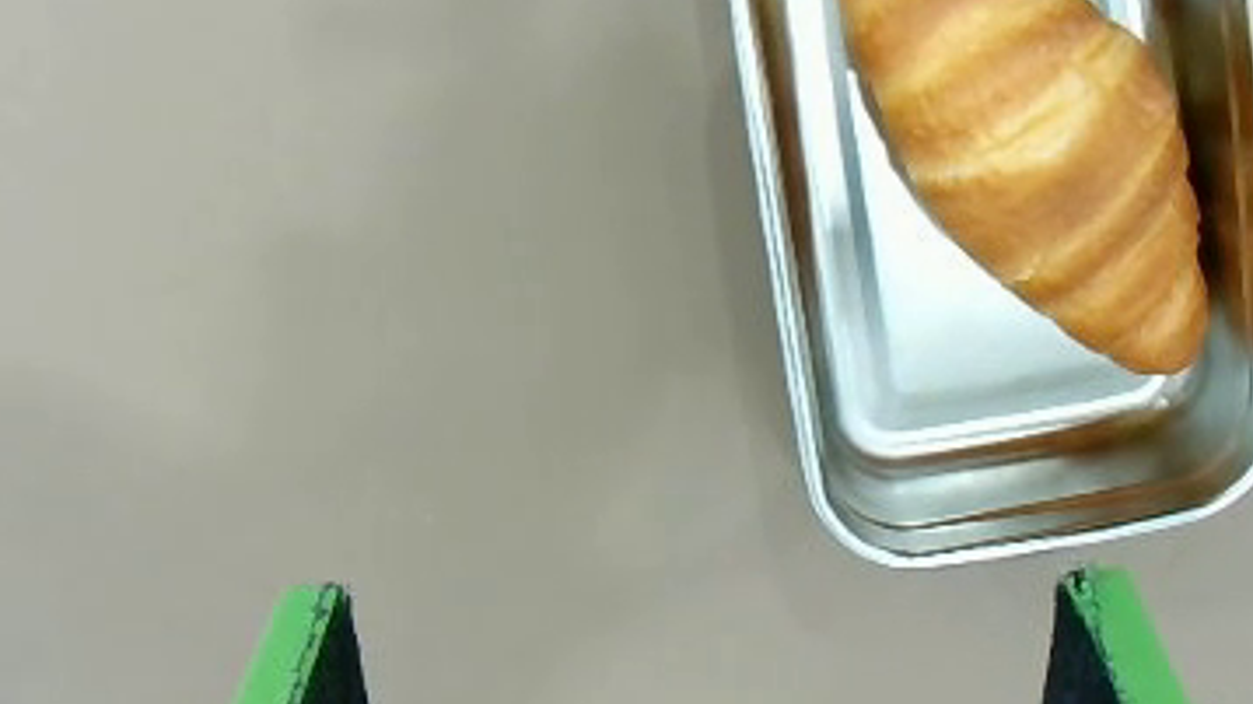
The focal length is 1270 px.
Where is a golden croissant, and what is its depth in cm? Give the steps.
Position in the image: (1027, 117)
Edge pixels: (949, 237), (1111, 26)
Size in the image = √((1111 − 949)² + (237 − 26)²) = 266 px
True size ≈ 6.7 cm
Distance = focal length × true size / size in the image = 1270 × 6.7 / 266 = 32.0 cm
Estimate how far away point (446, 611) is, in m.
0.385
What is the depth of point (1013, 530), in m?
0.329
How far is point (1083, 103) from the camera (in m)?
0.291
